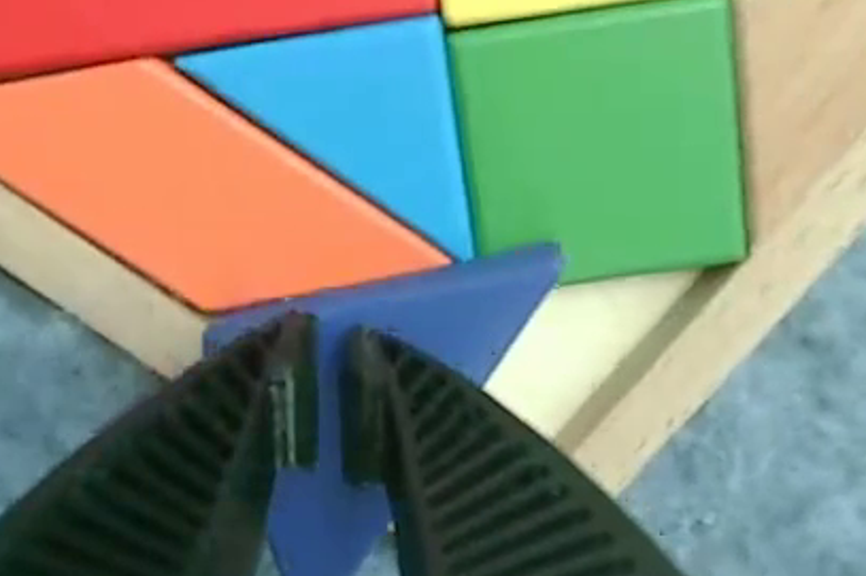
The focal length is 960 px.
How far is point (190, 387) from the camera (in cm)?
10.7
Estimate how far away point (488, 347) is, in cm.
12.8
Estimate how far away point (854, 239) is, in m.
0.14
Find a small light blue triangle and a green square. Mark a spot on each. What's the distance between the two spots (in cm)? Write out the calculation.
Small light blue triangle: pixel (354, 107), depth ≈ 12.2 cm
Green square: pixel (598, 130), depth ≈ 12.2 cm
Gap in the image plane ≈ 3.1 cm
Depth gap = 12.2 − 12.2 = 0.0 cm
Straight-line distance = √(gap in the image plane² + depth gap²) = √(3.1² + 0.0²) = 3.1 cm
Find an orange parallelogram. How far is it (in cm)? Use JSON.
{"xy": [164, 185], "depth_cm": 12.7}
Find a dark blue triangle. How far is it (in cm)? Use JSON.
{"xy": [418, 313], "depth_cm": 12.6}
